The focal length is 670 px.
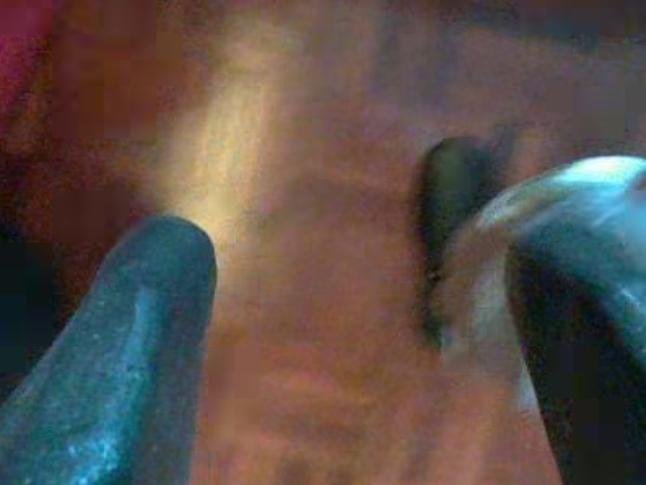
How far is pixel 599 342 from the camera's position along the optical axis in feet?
0.241

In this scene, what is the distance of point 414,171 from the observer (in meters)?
0.621

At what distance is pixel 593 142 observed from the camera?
0.604 m

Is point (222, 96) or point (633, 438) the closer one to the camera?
point (633, 438)

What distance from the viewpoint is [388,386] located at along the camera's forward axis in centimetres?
66.2

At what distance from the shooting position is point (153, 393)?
0.207 ft

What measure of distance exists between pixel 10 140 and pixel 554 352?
63.5 centimetres

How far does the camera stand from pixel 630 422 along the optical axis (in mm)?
67

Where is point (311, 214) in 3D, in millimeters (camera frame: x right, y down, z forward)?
(-13, -28, 639)

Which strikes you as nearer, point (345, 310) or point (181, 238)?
point (181, 238)

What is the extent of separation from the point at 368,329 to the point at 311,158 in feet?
0.582

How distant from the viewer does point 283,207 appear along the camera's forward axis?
25.27 inches

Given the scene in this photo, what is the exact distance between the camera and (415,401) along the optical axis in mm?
663

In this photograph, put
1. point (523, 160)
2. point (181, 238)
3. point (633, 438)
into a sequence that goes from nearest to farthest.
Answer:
point (633, 438), point (181, 238), point (523, 160)

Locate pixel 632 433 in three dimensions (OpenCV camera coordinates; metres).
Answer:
(0.031, 0.019, 0.067)

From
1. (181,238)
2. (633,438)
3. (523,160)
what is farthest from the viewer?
(523,160)

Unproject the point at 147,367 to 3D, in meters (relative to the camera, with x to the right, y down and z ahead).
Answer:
(-0.017, 0.012, 0.064)

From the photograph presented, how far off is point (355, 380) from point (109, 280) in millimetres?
607

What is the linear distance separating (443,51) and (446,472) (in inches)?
16.51

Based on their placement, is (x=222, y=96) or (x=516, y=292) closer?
(x=516, y=292)

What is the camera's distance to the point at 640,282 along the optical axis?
7.4 centimetres

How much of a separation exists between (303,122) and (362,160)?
6.7 cm

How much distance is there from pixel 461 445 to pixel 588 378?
63.0 cm
